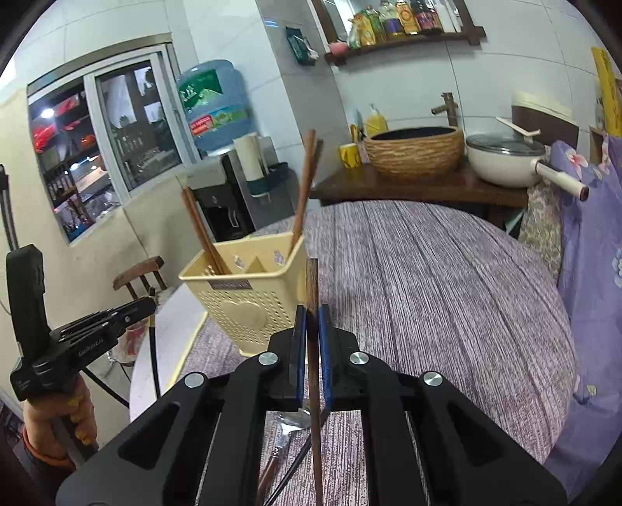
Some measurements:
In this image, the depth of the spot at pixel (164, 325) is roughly 42.4 centimetres.
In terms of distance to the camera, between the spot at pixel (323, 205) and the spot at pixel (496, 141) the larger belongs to the spot at pixel (323, 205).
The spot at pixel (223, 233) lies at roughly 109.2 centimetres from the camera.
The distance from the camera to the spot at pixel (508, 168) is 44.6 centimetres.
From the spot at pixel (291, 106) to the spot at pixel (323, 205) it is 43.7 centimetres.
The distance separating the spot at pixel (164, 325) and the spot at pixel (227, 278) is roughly 34.1 centimetres.
